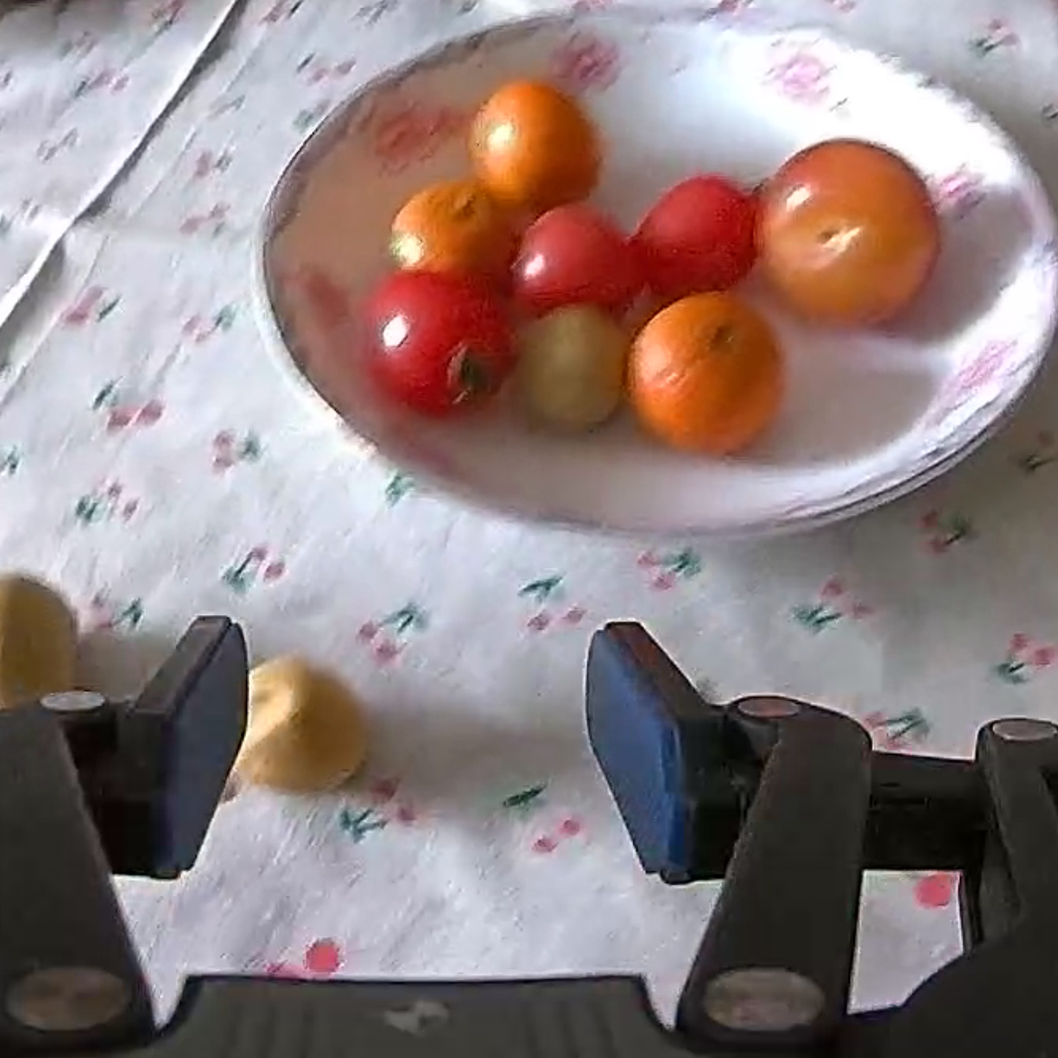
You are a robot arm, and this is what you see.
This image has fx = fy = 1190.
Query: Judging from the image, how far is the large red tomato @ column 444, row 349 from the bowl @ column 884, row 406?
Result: 10cm
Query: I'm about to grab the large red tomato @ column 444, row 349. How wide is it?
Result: 3cm
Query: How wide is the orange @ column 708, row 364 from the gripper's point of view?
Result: 3cm
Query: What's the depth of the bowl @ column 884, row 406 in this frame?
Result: 24cm
